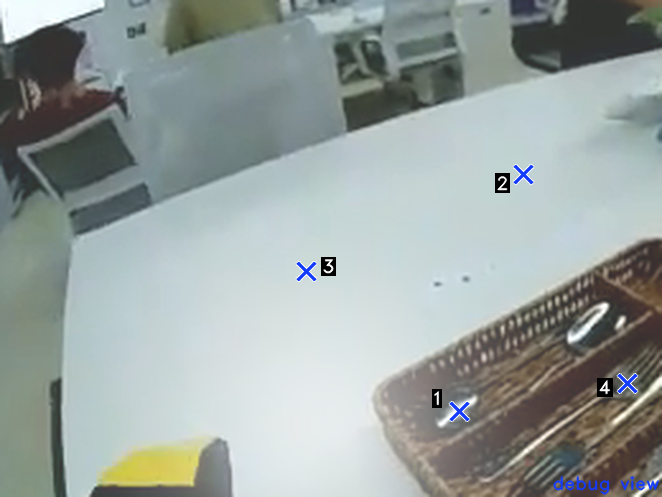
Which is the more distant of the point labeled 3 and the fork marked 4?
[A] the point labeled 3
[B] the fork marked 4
A

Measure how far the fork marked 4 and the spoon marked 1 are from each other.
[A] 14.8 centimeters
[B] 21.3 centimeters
A

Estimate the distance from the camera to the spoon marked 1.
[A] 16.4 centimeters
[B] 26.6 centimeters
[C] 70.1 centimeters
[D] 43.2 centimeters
D

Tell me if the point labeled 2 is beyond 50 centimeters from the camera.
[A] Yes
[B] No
A

